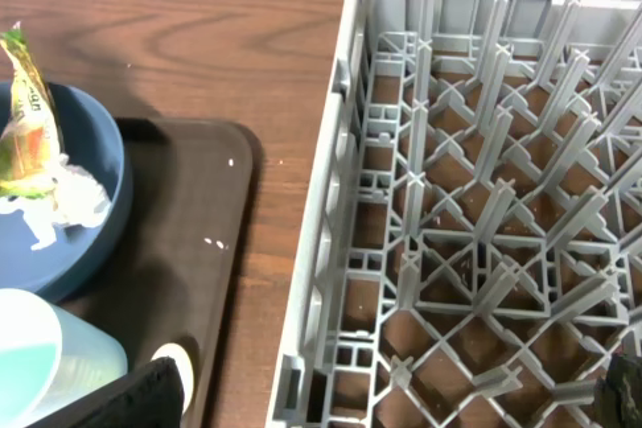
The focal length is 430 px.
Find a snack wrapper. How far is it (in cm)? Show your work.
Position in the image: (28, 152)
Endpoints: (25, 196), (32, 58)
Span in pixels = sqrt((32 - 25)**2 + (196 - 58)**2) = 138 px
Real span ~ 9.8 cm
Distance from the camera = focal length * real span / span in pixels = 430 * 9.8 / 138 = 30.5 cm
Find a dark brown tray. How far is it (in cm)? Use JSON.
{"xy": [152, 299], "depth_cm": 31.6}
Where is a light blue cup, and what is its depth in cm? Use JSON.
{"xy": [35, 370], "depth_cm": 26.9}
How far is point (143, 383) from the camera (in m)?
0.077
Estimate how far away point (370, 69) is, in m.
0.376
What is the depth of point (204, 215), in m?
0.342
